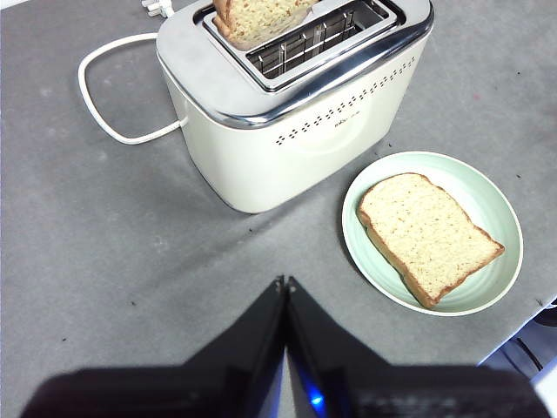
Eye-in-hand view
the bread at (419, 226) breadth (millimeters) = 142
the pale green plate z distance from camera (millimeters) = 476
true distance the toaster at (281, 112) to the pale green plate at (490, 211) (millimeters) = 307
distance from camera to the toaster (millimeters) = 314
